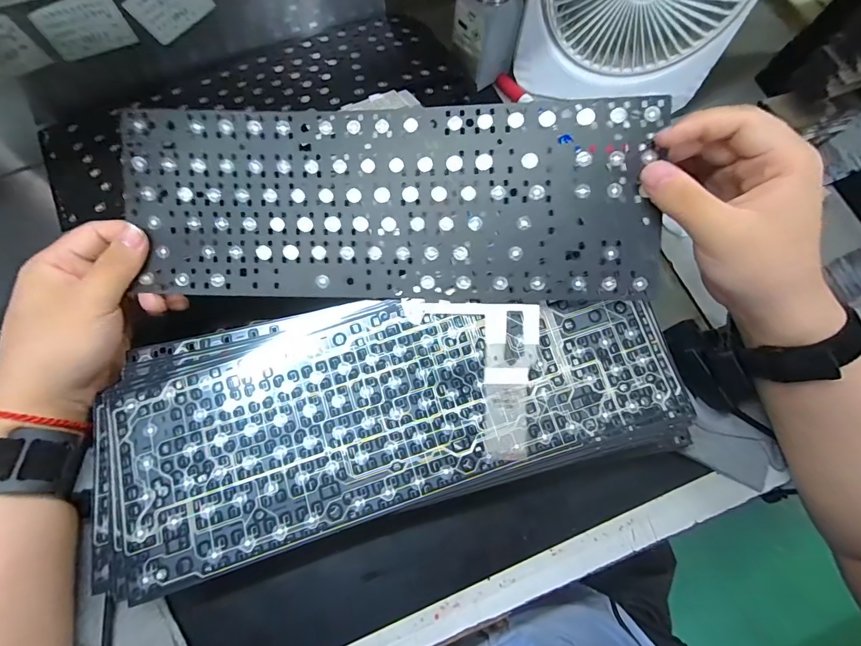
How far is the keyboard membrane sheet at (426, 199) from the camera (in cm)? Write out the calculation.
Edges: (126, 219), (651, 206)
Real span ~ 34.0 cm
Span in pixels = sqrt((651 - 126)**2 + (219 - 206)**2) = 525 px
Focal length ~ 390 px
Depth = focal length * real span / span in pixels = 390 * 34.0 / 525 = 25.3 cm
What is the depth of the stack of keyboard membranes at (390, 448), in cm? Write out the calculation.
Edges: (93, 488), (659, 325)
Real span ~ 37.8 cm
Span in pixels = sqrt((659 - 93)**2 + (488 - 325)**2) = 589 px
Depth = focal length * real span / span in pixels = 390 * 37.8 / 589 = 25.0 cm
